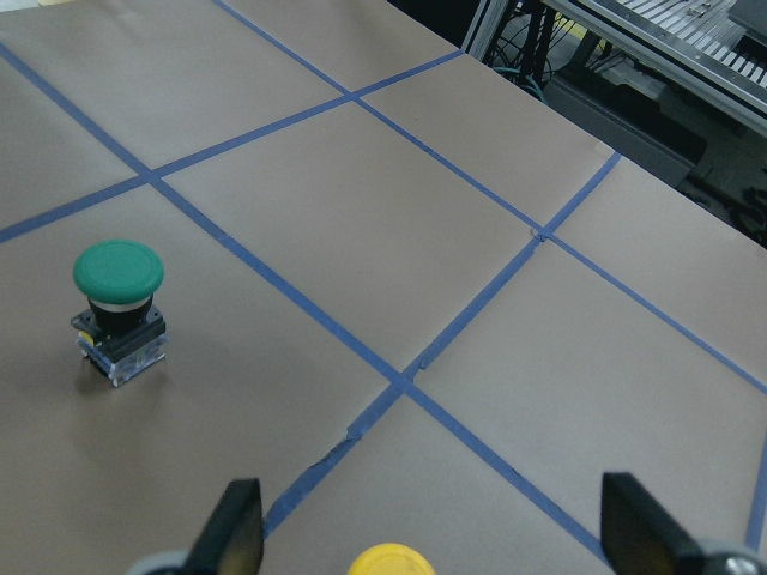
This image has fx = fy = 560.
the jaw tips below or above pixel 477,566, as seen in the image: above
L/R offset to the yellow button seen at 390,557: 1.1 centimeters to the left
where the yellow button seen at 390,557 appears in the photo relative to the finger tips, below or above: below
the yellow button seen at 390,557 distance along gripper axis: 4.4 centimeters
